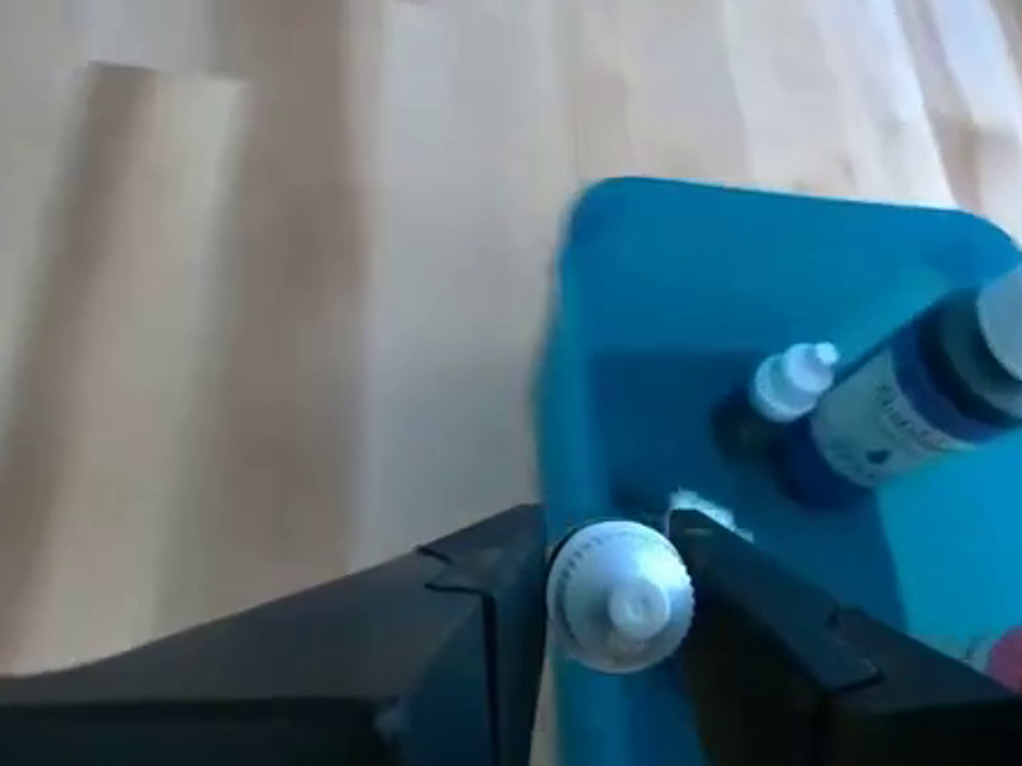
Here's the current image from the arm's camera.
Question: Putting the white cap @ (619, 594) into the spot the bottle @ (979, 370) currently occupies means moving it which way in the image, right or left?
Answer: right

Question: Suppose the right arm holds the white cap @ (619, 594) and the left arm holds the bottle @ (979, 370), each across its width. Which arm has its fingers closer together, right arm or left arm?
Answer: right arm

Question: Is the bottle @ (979, 370) lost if only the left half of the frame is kept?
Answer: yes

Question: Suppose the bottle @ (979, 370) gets the label 'larger item' and the white cap @ (619, 594) gets 'smaller item'. Is that labeling mistaken?
Answer: no

Question: After turning the picture upside down, would the bottle @ (979, 370) end up nearer the bottom edge than the white cap @ (619, 594)?
Answer: yes

